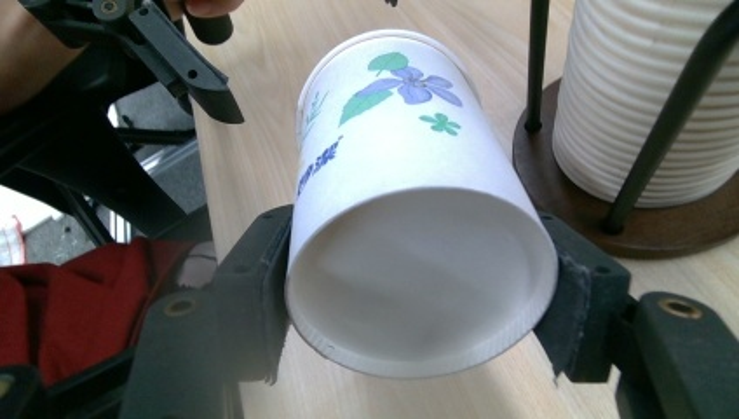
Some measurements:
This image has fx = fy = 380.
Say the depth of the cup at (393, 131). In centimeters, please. 6.4 cm.
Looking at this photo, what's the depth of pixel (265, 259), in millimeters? 64 mm.
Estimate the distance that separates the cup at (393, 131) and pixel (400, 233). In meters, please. 0.018 m.
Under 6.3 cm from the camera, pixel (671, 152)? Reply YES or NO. NO.
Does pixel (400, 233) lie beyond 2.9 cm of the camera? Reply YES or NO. YES.
